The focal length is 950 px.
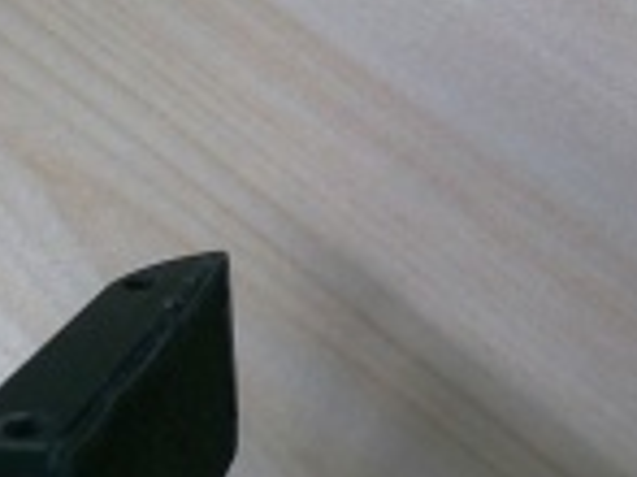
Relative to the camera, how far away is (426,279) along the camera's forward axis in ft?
0.40

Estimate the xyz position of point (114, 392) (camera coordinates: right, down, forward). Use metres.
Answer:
(-0.014, 0.011, 0.072)

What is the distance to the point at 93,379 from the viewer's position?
0.241 feet

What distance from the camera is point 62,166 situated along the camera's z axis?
0.14 metres

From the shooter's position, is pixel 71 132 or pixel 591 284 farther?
pixel 71 132

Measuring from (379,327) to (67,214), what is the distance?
4.8 centimetres

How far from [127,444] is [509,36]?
8.0 centimetres

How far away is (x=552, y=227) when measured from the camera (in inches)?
4.72

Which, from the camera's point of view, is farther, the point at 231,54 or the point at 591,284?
the point at 231,54

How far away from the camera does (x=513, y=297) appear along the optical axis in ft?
0.39

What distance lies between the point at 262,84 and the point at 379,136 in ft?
0.06

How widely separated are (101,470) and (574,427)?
6.4 cm

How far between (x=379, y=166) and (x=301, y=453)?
3.9 centimetres

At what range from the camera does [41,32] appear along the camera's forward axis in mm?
148

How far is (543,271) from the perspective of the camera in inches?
4.69

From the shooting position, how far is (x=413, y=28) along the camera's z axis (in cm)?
13.2

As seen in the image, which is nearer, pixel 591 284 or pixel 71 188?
pixel 591 284

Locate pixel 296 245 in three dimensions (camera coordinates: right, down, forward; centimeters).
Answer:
(-0.2, 0.1, 12.9)

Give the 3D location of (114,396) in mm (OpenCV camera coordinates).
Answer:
(-14, 12, 72)

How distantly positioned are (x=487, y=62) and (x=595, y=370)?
0.146 feet

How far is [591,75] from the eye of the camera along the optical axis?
123 millimetres
